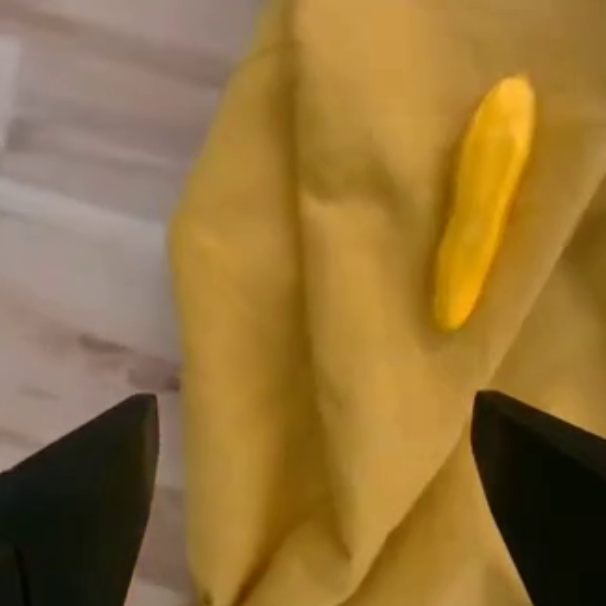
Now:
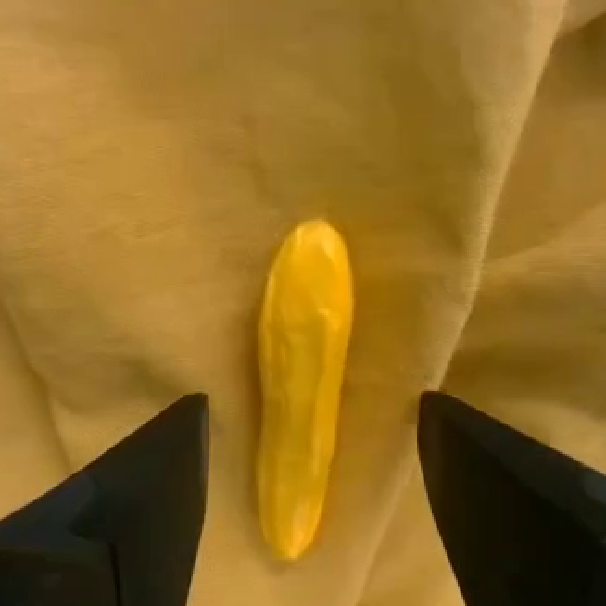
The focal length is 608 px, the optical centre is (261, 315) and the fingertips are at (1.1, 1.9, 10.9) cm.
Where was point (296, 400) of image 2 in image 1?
[482, 197]
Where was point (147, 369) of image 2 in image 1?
[382, 167]
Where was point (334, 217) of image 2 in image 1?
[532, 74]
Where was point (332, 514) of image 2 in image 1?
[485, 300]
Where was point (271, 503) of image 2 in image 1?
[446, 279]
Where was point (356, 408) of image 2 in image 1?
[518, 222]
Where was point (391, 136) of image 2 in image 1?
[584, 12]
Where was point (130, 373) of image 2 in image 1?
[370, 169]
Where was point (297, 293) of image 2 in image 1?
[498, 121]
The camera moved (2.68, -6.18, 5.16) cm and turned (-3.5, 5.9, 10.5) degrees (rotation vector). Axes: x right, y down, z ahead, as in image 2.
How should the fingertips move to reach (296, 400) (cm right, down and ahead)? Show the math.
Same point in image 1: (482, 197)
Lens distortion: small
With the camera's turn undone = (482, 197) rotated by (3.5, -5.9, -10.5) degrees = (389, 130)
Parallax in y = 130 - 400 = -270 px
Pixels from centre = 130 - 315 = -185 px
Depth = (focal length × move down - pixels from centre × move ahead) / parallax = (608 × (-6.18) - (-185) × 5.16) / (-270) = (-3757.44 - (-954.6)) / (-270) = -2802.84 / (-270) = 10.4 cm
Right of the camera = (x - centre x) × depth / focal length = (296 - 261) × 10.4 / 608 = 0.6 cm
Down from the camera = (y - centre y) × depth / focal length = (400 - 315) × 10.4 / 608 = 1.5 cm
Offset = (right, down, depth) - fingertips = (0.6, 1.5, 10.4) - (1.1, 1.9, 10.9) = (-0.5, -0.4, -0.5) cm
Between the fingers? yes
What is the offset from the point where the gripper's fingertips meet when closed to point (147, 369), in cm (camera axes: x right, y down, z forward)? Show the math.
Same point in image 1: (382, 167)
Lens distortion: small
With the camera's turn undone = (382, 167) rotated by (3.5, -5.9, -10.5) degrees = (288, 115)
Parallax in y = 115 - 369 = -254 px
Pixels from centre = 115 - 315 = -200 px
Depth = (focal length × move down - pixels from centre × move ahead) / parallax = (608 × (-6.18) - (-200) × 5.16) / (-254) = (-3757.44 - (-1032)) / (-254) = -2725.44 / (-254) = 10.7 cm
Right of the camera = (x - centre x) × depth / focal length = (147 - 261) × 10.7 / 608 = -2.0 cm
Down from the camera = (y - centre y) × depth / focal length = (369 - 315) × 10.7 / 608 = 1.0 cm
Offset = (right, down, depth) - fingertips = (-2.0, 1.0, 10.7) - (1.1, 1.9, 10.9) = (-3.1, -0.9, -0.2) cm
Between the fingers? maybe
